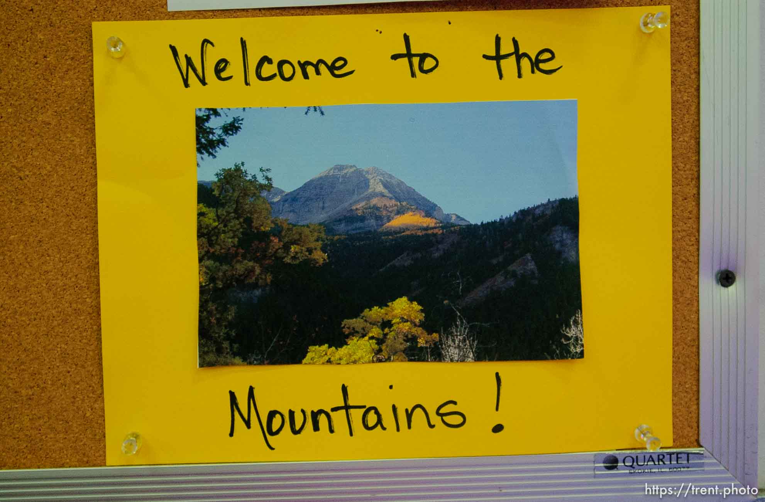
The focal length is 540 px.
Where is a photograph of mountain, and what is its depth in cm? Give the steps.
Location: (388, 235)
Opposite edges: (199, 238), (578, 229)
Apparent span = √((578 − 199)² + (238 − 229)²) = 379 px
Real span ≈ 18.6 cm
Distance from the camera = focal length × real span / apparent span = 540 × 18.6 / 379 = 26.5 cm
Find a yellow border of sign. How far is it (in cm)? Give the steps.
Location: (460, 44)
Opposite edges: (102, 251), (671, 223)
Apparent span = √((671 − 102)² + (251 − 223)²) = 570 px
Real span ≈ 27.8 cm
Distance from the camera = focal length × real span / apparent span = 540 × 27.8 / 570 = 26.3 cm
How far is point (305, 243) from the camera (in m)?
0.264
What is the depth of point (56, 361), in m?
0.266
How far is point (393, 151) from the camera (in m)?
0.265
